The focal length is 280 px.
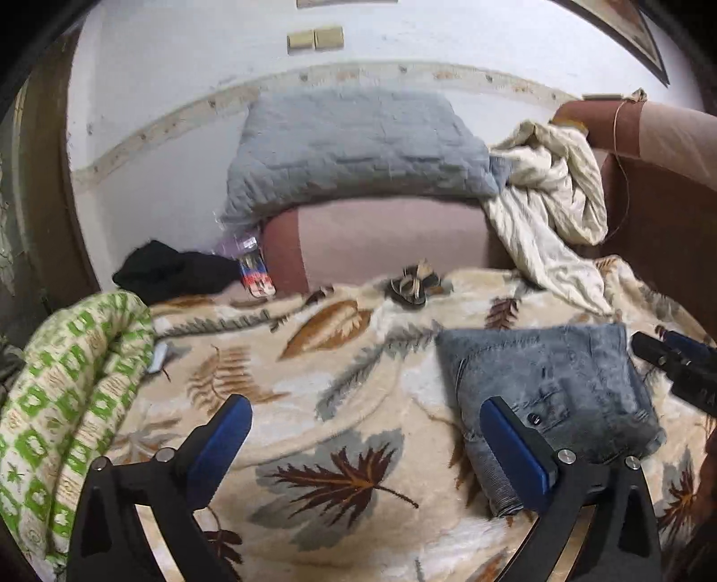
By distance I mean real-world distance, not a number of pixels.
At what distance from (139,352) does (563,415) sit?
569mm

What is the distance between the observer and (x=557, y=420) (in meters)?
0.184

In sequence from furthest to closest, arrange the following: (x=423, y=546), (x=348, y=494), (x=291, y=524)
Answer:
(x=348, y=494) → (x=291, y=524) → (x=423, y=546)

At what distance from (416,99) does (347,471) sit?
2.539 feet

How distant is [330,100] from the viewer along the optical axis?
0.537m

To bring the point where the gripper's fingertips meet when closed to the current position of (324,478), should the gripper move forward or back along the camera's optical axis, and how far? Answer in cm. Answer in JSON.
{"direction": "forward", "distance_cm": 9.0}

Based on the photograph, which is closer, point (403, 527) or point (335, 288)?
point (403, 527)

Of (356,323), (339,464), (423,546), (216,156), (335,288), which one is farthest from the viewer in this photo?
(216,156)

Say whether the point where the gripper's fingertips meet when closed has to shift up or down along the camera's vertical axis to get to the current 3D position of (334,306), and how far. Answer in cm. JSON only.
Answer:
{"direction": "up", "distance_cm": 4.8}

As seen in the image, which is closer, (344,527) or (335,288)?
(344,527)

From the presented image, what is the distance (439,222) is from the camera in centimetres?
55.0

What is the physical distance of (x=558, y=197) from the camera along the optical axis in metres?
0.500

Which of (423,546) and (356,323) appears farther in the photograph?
(356,323)

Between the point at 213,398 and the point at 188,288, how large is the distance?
1.031 feet

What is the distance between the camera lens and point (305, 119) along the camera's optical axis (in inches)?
20.30

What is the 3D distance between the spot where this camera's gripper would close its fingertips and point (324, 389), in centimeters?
20.2

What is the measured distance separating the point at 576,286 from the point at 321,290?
512 millimetres

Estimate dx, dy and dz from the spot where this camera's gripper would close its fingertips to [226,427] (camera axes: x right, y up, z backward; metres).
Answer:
(-0.049, -0.005, 0.047)

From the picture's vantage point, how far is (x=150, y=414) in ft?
0.905

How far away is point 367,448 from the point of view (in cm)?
24.7

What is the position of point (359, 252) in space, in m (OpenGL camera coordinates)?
(-0.007, 0.129, -0.556)

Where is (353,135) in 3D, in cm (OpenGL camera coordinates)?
(-2.0, 38.3, -49.6)

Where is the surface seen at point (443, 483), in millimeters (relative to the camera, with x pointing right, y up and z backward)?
(72, -150, -204)

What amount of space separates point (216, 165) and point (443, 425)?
88.9 cm

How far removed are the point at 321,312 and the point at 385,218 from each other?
24.7 cm

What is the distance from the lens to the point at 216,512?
17.3 centimetres

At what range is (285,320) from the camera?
1.514 ft
